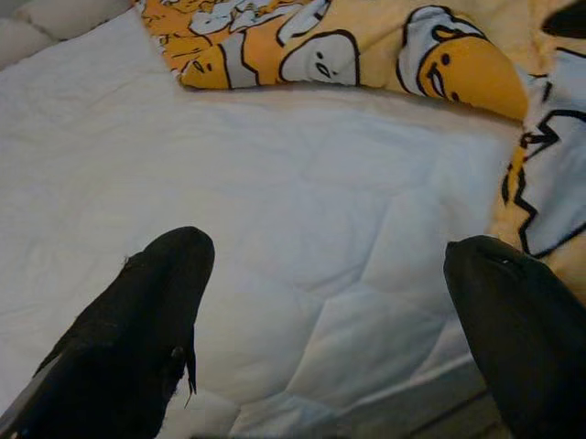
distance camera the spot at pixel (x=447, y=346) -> Around 33.2 centimetres
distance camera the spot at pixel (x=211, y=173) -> Around 43.5 centimetres
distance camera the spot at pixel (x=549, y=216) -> Around 29.4 centimetres
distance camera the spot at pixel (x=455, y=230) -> Around 31.9 centimetres
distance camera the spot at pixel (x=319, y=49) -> Around 43.8 centimetres
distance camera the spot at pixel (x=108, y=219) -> Around 42.8 centimetres
